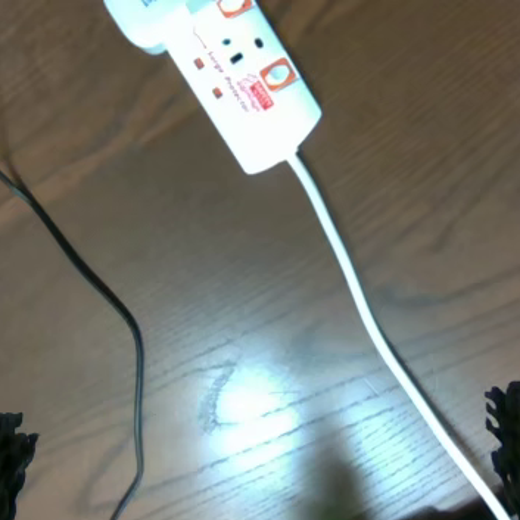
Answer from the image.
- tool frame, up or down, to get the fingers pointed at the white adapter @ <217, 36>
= up
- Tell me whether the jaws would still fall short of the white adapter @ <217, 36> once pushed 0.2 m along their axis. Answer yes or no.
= yes
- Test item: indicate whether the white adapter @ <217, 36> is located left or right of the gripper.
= left
